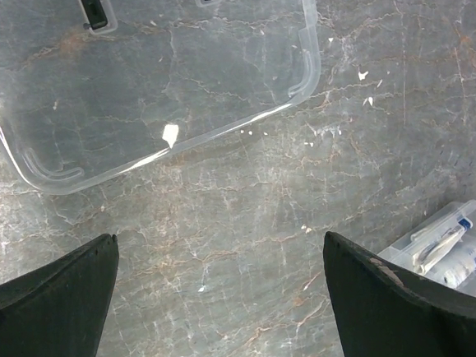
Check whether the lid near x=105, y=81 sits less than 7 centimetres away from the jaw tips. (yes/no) no
